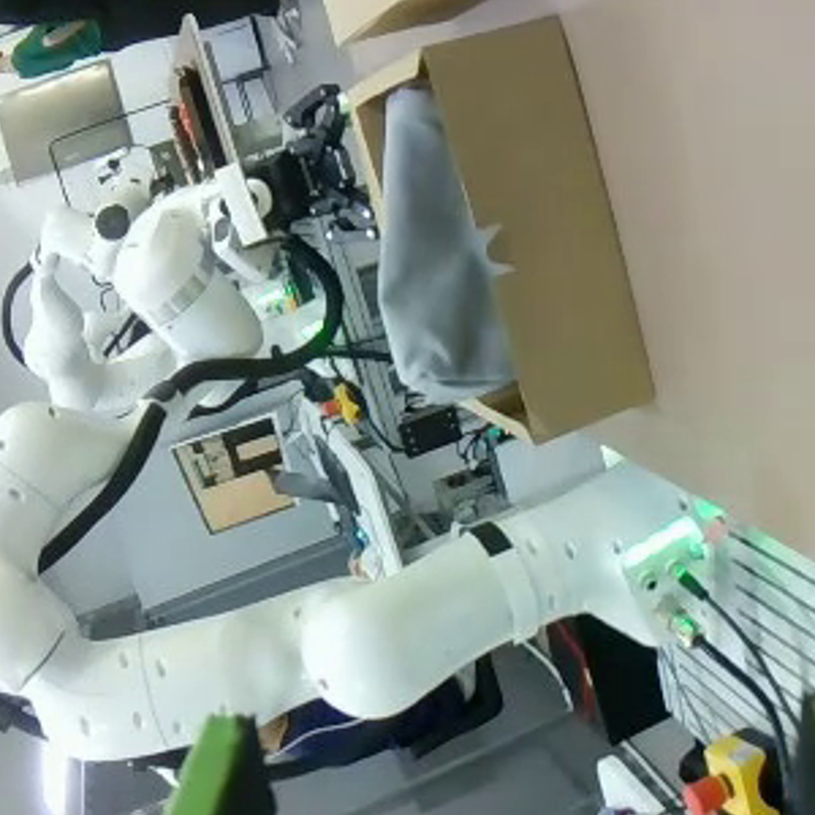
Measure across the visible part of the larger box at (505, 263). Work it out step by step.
Physical size ≈ 23.4 cm
Edge pixels: (448, 45), (550, 436)
Apparent size = √((550 − 448)² + (436 − 45)²) = 404 px
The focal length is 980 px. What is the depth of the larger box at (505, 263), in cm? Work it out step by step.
Distance from the camera = focal length × physical size / apparent size = 980 × 23.4 / 404 = 56.8 cm
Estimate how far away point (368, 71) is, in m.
0.904
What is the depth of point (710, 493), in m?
0.579
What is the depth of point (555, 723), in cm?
450.4
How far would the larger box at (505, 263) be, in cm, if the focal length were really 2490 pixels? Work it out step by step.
Distance from the camera = focal length × physical size / apparent size = 2490 × 23.4 / 404 = 144.2 cm
